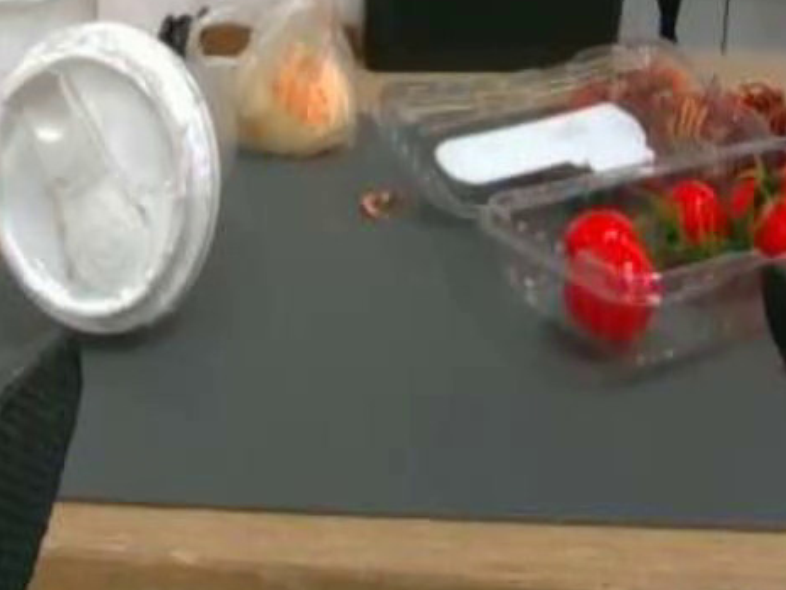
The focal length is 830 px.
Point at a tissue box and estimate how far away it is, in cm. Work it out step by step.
Position in the image: (442, 10)
Endpoints: (364, 11), (621, 11)
Size in the image = 621 − 364 = 257 px
Physical size ≈ 22.7 cm
Depth = focal length × physical size / size in the image = 830 × 22.7 / 257 = 73.3 cm
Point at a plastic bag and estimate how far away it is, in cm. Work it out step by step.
Position in the image: (294, 78)
Endpoints: (239, 68), (352, 62)
Size in the image = √((352 − 239)² + (68 − 62)²) = 113 px
Physical size ≈ 7.2 cm
Depth = focal length × physical size / size in the image = 830 × 7.2 / 113 = 52.9 cm
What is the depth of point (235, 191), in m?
0.468
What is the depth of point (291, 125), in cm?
51.0
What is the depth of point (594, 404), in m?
0.282
